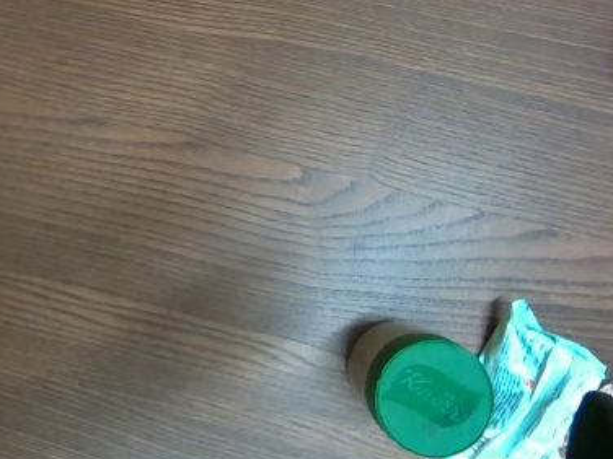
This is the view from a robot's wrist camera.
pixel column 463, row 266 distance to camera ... 0.394m.
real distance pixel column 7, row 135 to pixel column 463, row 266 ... 0.346m.
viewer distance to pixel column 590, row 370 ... 0.357m.
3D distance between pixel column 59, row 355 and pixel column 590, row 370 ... 0.356m.
